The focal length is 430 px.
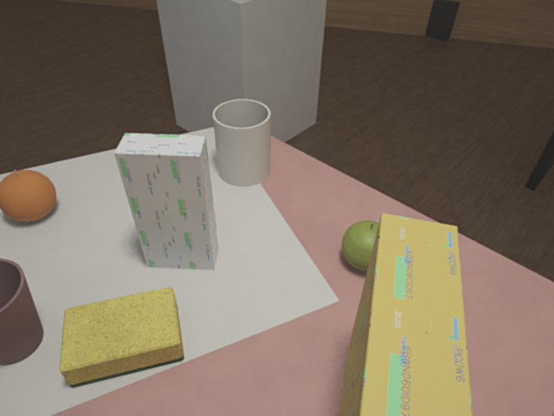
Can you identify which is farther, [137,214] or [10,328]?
[137,214]

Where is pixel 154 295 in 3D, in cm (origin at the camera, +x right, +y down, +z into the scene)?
(-13.4, 9.5, 47.0)

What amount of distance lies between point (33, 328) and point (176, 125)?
6.365ft

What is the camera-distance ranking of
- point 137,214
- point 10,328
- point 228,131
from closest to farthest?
point 10,328 < point 137,214 < point 228,131

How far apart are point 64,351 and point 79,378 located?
3.0 cm

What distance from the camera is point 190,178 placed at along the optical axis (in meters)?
0.44

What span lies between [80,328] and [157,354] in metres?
0.08

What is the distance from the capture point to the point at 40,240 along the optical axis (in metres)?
0.58

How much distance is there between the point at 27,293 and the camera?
0.42 m

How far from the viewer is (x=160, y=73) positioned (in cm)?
272.8

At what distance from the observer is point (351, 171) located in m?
2.01

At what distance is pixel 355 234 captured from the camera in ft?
1.70

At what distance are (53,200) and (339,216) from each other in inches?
15.88

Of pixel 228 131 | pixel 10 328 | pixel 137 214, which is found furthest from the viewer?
pixel 228 131

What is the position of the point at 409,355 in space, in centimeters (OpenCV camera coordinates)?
(7.5, 8.3, 24.1)

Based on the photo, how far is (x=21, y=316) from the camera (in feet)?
1.36

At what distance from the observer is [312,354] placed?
0.46 m

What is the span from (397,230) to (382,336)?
0.09m

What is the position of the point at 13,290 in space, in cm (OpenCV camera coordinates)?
(-28.1, 8.8, 45.7)

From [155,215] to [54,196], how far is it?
210 mm

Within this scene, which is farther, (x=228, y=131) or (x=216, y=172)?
(x=216, y=172)

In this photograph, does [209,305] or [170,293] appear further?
[209,305]

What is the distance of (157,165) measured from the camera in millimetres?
434
